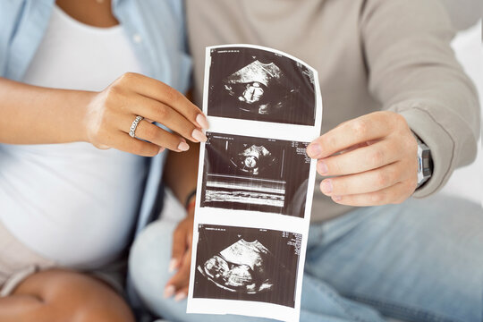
The vector from the ultrasound photo strip at (260, 87) to the wristwatch at (423, 162) has a length of 17.5 cm.
